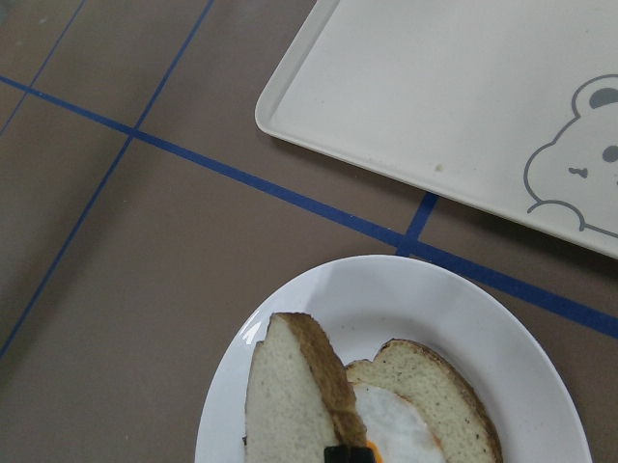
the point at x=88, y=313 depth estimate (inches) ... 18.3
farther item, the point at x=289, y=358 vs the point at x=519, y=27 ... point at x=519, y=27
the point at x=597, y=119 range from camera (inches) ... 10.6
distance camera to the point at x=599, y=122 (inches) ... 10.5
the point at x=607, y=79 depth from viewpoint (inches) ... 10.8
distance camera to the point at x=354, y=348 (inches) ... 11.0
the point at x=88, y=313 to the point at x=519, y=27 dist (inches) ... 18.5
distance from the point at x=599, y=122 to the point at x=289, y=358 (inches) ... 9.3
